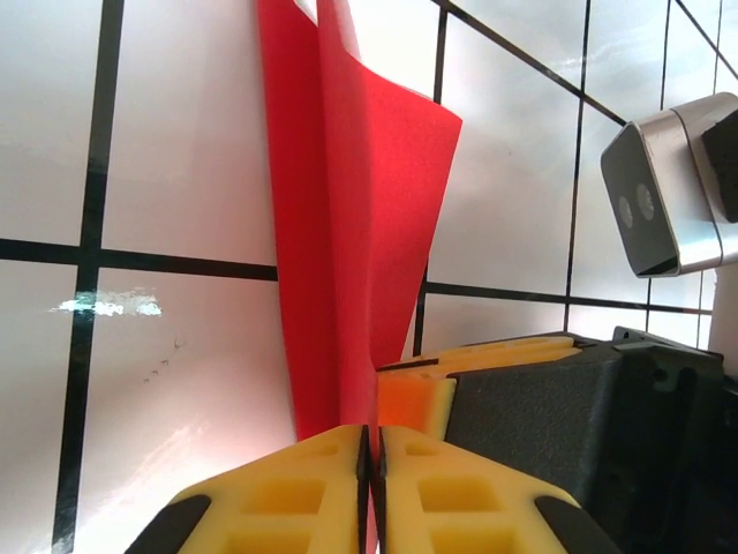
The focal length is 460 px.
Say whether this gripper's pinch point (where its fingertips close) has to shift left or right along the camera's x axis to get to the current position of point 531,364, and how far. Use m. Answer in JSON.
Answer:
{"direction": "right", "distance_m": 0.038}

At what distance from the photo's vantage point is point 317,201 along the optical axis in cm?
13.0

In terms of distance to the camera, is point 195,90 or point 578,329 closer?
point 195,90

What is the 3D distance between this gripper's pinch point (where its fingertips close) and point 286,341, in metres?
0.043

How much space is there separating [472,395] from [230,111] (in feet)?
0.299

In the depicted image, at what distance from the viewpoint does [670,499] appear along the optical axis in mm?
103

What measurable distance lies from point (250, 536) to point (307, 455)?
0.019m

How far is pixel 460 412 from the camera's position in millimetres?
108

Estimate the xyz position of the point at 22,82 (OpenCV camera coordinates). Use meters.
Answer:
(-0.067, -0.038, 0.088)

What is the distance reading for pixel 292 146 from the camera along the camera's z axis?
124 millimetres

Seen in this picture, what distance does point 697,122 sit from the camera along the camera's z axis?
4.08 inches

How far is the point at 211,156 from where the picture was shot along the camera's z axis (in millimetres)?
111

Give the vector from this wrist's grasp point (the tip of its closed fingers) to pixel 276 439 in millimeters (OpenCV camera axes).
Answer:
(-26, 10, 31)

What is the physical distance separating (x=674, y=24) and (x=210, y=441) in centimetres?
35.9

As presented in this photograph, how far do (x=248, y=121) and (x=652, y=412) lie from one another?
4.72 inches

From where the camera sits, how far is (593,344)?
0.126m

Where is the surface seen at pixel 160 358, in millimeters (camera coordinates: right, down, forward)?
(-48, 18, 105)

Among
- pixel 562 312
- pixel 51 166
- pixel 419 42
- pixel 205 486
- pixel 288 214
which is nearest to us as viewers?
pixel 205 486

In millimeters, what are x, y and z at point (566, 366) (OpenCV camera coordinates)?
(45, 20, 103)

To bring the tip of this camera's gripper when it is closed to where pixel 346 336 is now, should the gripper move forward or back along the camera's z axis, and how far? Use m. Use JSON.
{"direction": "forward", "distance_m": 0.040}

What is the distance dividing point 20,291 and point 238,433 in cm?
5.9

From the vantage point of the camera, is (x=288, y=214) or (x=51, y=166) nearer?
(x=51, y=166)

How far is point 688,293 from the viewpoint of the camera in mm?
328

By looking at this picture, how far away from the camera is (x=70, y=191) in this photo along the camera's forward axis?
0.306ft

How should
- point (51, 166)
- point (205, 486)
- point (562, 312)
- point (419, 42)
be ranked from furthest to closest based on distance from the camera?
point (562, 312), point (419, 42), point (51, 166), point (205, 486)

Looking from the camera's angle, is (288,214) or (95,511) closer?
(95,511)

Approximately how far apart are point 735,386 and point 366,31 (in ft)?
0.452
